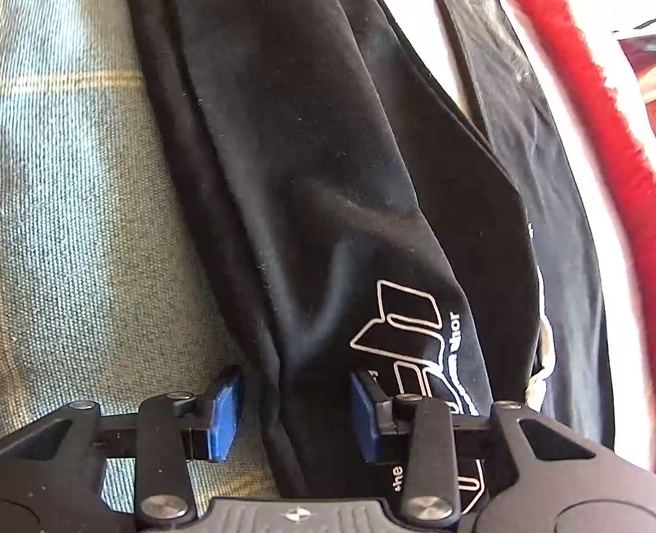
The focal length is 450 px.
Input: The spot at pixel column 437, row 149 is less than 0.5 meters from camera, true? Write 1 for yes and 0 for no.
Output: 1
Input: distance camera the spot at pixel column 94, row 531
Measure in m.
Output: 0.046 meters
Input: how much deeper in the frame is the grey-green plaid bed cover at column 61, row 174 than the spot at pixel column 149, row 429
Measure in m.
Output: 0.048 meters
